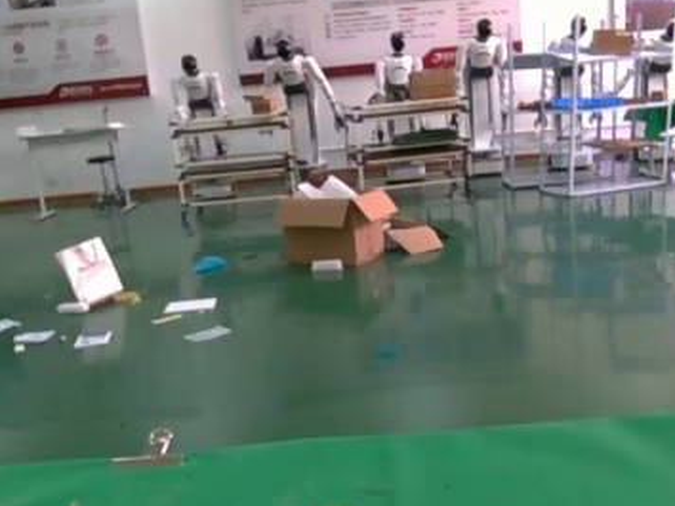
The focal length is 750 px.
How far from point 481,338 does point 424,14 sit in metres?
4.240

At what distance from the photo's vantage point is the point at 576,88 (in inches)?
238.01

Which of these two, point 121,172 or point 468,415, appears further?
point 121,172

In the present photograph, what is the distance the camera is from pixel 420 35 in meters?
6.761

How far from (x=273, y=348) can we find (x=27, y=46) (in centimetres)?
474.4

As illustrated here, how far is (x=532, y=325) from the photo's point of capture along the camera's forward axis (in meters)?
3.370

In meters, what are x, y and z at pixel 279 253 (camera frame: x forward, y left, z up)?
(5.117, 0.389, -0.008)

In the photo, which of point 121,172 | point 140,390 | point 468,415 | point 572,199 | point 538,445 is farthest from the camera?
point 121,172

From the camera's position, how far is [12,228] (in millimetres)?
6532

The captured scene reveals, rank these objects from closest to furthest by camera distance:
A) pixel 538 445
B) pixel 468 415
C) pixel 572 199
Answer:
pixel 538 445 < pixel 468 415 < pixel 572 199

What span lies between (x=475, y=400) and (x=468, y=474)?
82.06 inches

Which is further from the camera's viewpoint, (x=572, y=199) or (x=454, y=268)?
(x=572, y=199)

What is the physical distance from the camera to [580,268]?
4.194 meters

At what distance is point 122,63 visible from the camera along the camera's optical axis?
6.828m

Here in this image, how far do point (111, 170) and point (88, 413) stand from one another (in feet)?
14.950

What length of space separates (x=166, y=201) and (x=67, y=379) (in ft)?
13.632

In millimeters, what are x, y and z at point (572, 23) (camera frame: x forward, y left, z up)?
(6302, -1964, 1895)

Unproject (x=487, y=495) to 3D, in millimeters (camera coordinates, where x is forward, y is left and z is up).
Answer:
(630, -130, -211)

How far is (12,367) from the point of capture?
11.091ft

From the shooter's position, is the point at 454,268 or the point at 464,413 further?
the point at 454,268

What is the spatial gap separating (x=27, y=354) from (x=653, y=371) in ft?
9.101

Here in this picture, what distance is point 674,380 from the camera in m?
2.703

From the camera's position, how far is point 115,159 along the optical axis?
22.907 feet
